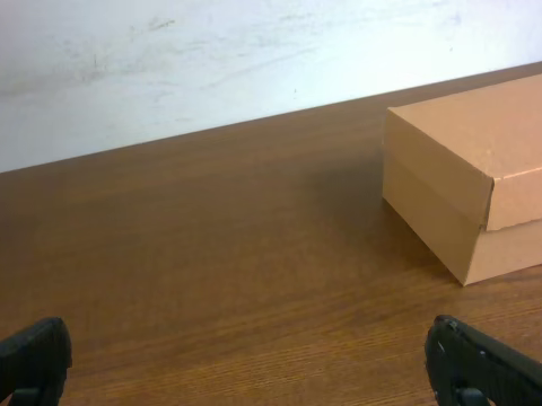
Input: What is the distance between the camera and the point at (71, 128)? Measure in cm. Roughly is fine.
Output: Looks like 58 cm.
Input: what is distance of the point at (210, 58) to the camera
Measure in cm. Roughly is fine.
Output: I'd say 56 cm.
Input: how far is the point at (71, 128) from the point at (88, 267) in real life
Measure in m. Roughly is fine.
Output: I'd say 0.31 m.
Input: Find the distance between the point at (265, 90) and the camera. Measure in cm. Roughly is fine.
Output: The depth is 60 cm.
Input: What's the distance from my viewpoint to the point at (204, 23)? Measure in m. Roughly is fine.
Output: Looks like 0.53 m.
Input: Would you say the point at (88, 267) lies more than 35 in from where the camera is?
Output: no
